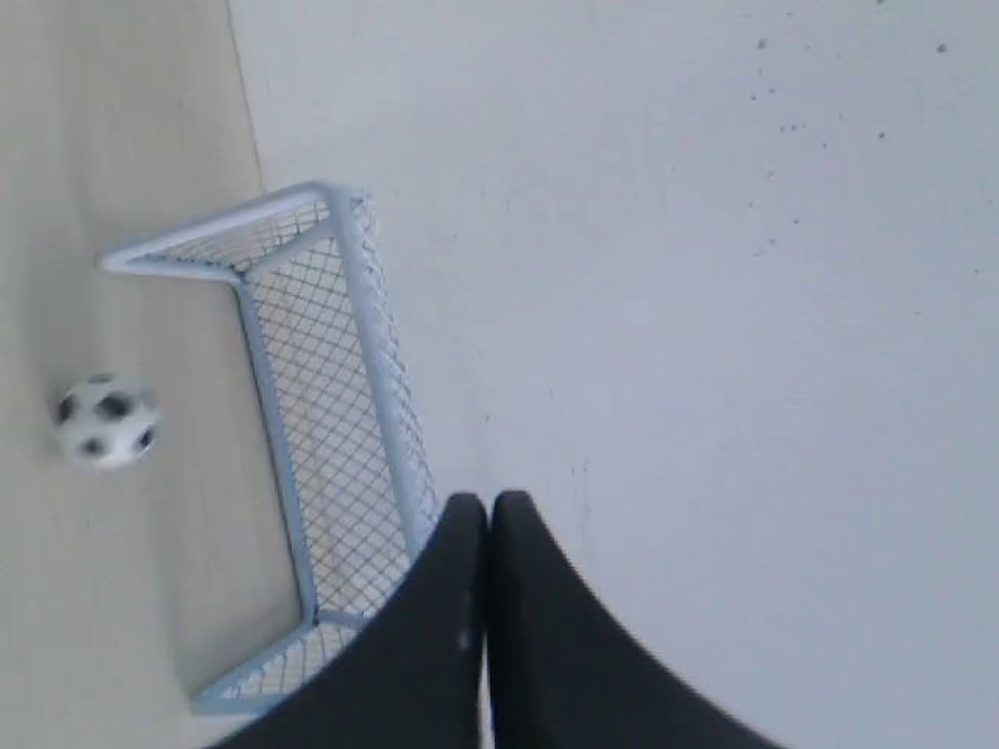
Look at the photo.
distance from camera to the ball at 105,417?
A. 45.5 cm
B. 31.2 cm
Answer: B
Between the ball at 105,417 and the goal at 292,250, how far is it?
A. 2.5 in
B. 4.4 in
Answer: B
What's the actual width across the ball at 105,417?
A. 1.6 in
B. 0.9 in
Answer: A
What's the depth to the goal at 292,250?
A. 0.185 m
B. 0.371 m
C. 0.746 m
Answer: B
